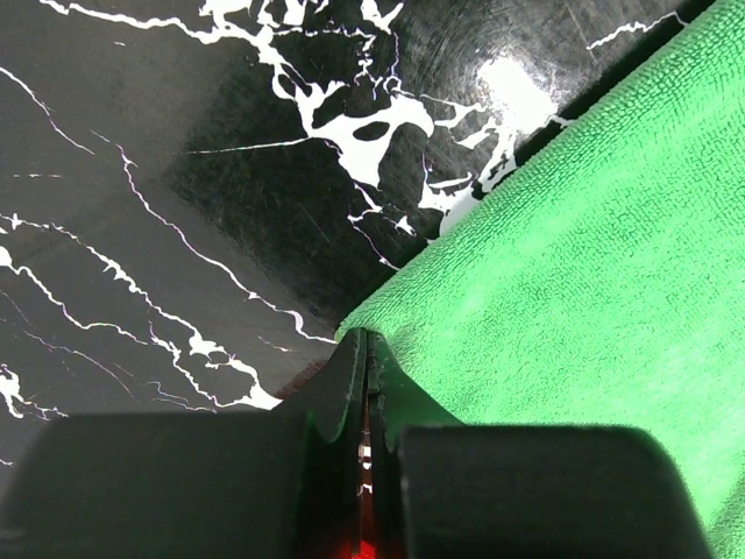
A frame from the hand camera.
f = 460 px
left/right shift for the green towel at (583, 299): right by 6.5 centimeters
